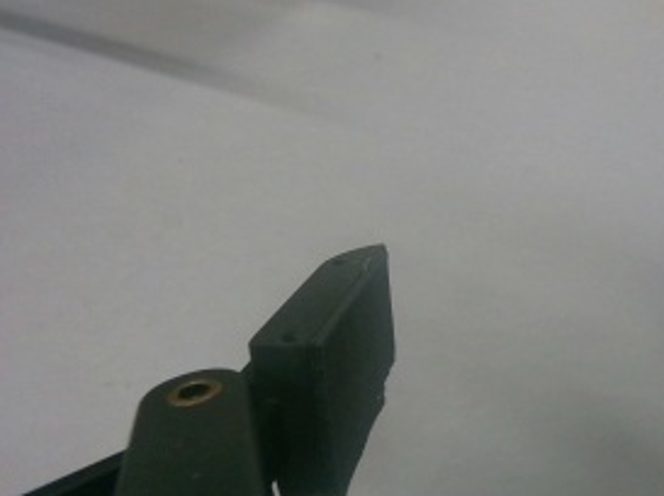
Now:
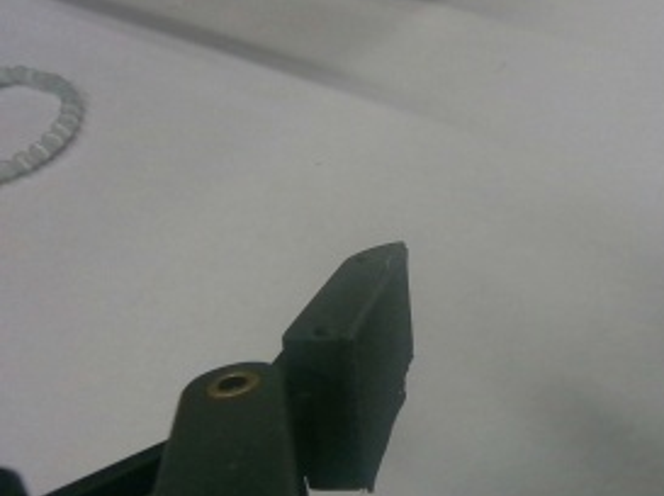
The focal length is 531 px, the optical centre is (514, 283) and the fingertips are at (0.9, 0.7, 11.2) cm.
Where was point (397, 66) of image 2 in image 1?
[274, 62]
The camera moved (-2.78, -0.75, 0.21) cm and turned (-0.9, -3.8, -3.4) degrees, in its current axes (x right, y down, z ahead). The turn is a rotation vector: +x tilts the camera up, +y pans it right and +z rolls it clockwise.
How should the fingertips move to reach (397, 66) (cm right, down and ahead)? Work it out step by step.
In image 1: (274, 62)
Lens distortion: small
Without the rotation = (274, 62) rotated by (0.9, 3.8, 3.4) degrees = (327, 46)
Parallax in x = 327 - 397 = -70 px
Pixels from centre = 327 - 514 = -187 px
Depth = (focal length · move right - pixels from centre · move ahead) / parallax = (531 · (-2.78) - (-187) · 0.21) / (-70) = (-1476.18 - (-39.27)) / (-70) = -1436.91 / (-70) = 20.5 cm
Right of the camera = (x - centre x) · depth / focal length = (397 - 514) · 20.5 / 531 = -4.5 cm
Down from the camera = (y - centre y) · depth / focal length = (66 - 283) · 20.5 / 531 = -8.4 cm
From the fingertips = (right, down, depth) - fingertips = (-4.5, -8.4, 20.5) - (0.9, 0.7, 11.2) = (-5.4, -9.1, 9.3) cm
Is that point where the fingertips would close? no
